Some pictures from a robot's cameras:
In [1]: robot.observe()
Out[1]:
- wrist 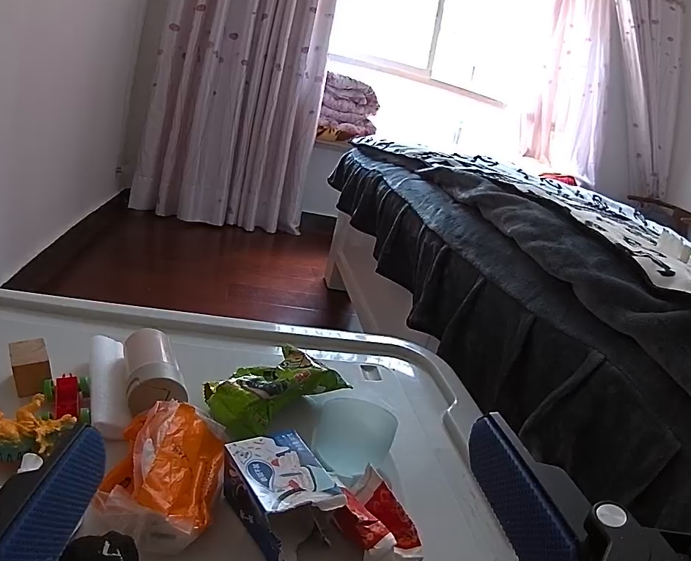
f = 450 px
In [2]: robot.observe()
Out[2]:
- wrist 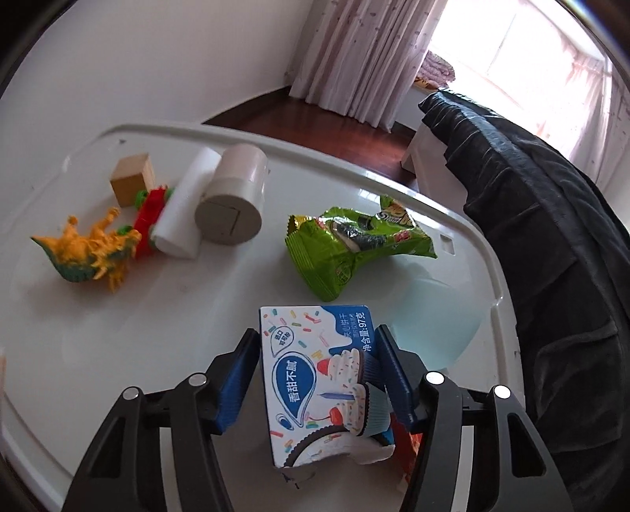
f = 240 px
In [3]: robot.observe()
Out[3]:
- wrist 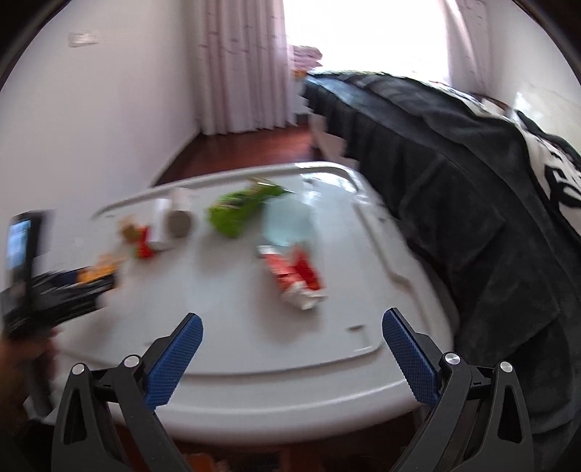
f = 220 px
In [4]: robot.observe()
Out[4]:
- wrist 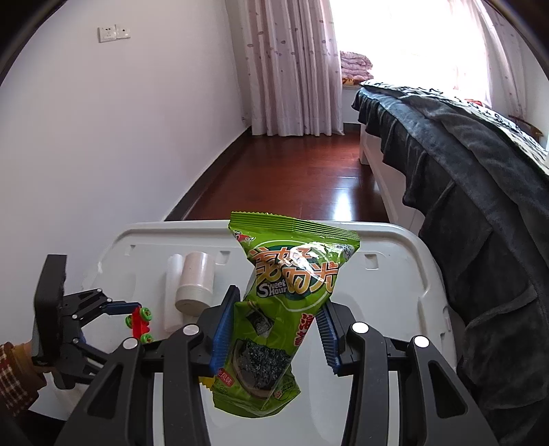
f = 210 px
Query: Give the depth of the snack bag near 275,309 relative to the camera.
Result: around 0.09 m
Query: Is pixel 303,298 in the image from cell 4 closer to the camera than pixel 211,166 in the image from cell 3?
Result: yes
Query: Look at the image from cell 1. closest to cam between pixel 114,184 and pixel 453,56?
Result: pixel 114,184
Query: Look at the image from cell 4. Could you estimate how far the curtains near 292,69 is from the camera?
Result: around 1.27 m
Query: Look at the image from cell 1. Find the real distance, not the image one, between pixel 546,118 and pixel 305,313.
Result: around 2.34 m
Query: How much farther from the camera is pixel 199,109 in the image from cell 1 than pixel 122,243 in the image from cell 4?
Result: 1.41 m
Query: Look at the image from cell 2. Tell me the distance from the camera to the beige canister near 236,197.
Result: around 0.14 m
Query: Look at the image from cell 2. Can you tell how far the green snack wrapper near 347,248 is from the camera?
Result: around 0.15 m
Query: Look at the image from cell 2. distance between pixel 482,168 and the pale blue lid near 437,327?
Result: around 0.47 m
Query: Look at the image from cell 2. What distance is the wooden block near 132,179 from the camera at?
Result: around 0.15 m
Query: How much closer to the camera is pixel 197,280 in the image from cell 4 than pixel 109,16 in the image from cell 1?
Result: 1.02 m
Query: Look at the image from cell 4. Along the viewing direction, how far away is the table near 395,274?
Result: around 0.26 m
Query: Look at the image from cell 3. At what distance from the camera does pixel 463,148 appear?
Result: around 0.20 m
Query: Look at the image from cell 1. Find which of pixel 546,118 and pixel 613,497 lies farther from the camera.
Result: pixel 546,118
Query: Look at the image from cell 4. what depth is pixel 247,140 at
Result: around 1.73 m
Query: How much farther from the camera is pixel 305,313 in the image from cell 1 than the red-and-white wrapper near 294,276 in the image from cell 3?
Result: 1.21 m
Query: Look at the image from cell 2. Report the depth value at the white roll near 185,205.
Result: around 0.16 m
